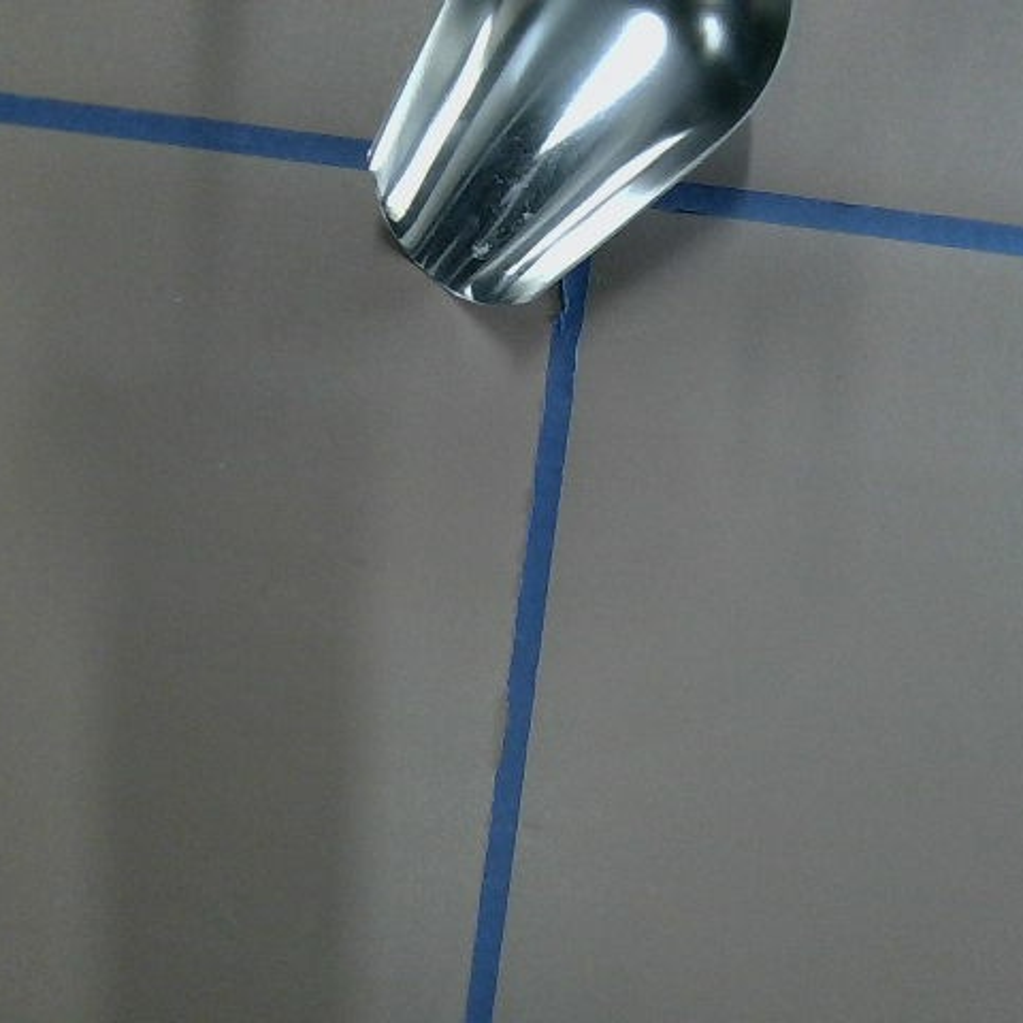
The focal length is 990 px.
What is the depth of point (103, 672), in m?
0.344
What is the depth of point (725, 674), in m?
0.348
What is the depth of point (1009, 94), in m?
0.333
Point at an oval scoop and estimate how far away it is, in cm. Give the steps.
Pixel: (548, 116)
Endpoints: (371, 151), (710, 151)
Span in the image = 710 - 371 = 339 px
True span ~ 10.8 cm
Depth = focal length * true span / span in the image = 990 * 10.8 / 339 = 31.5 cm
